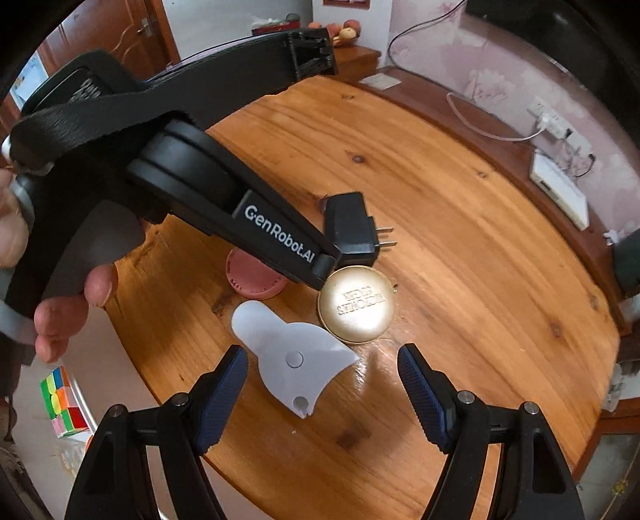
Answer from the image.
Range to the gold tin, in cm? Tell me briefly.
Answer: The depth of the gold tin is 15.9 centimetres.
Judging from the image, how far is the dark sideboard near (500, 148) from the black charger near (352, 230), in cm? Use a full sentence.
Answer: The distance of the dark sideboard from the black charger is about 92.9 centimetres.
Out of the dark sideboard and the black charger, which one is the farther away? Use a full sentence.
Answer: Of the dark sideboard and the black charger, the more remote from the camera is the dark sideboard.
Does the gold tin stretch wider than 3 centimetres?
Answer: yep
